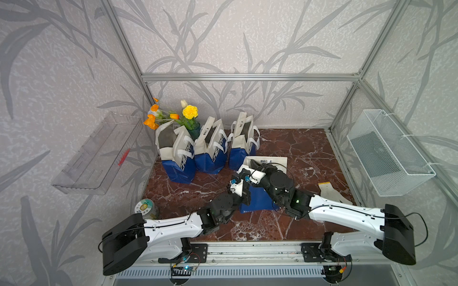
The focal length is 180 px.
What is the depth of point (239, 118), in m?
0.906
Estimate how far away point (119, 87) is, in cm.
82.6
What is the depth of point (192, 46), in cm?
86.3
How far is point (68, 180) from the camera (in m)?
0.578
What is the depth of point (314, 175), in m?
1.000
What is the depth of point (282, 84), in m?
1.028
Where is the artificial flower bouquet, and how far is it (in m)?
(156, 117), 0.928 m
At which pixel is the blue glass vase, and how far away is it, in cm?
(194, 127), 99.6 cm
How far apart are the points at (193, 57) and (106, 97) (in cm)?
43.7
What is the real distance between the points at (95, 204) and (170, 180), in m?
0.333
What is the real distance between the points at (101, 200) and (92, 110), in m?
0.364
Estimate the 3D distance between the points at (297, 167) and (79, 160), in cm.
99.3
